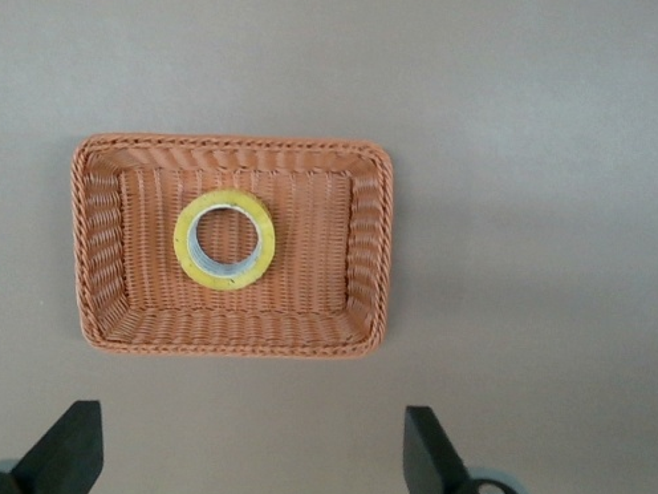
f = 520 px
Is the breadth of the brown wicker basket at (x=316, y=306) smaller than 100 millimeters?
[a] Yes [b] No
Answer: b
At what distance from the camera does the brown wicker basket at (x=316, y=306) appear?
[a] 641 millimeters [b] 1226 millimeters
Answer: a
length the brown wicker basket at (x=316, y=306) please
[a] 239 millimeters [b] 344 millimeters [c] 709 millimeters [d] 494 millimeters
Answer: b
